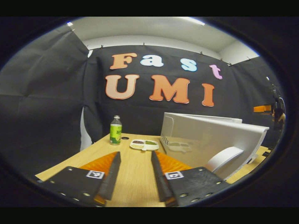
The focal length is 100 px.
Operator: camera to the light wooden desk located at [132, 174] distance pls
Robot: Approximately 0.267m.
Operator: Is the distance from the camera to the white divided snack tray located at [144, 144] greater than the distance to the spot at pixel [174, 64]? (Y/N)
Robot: N
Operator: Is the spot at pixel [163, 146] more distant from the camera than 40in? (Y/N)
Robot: N
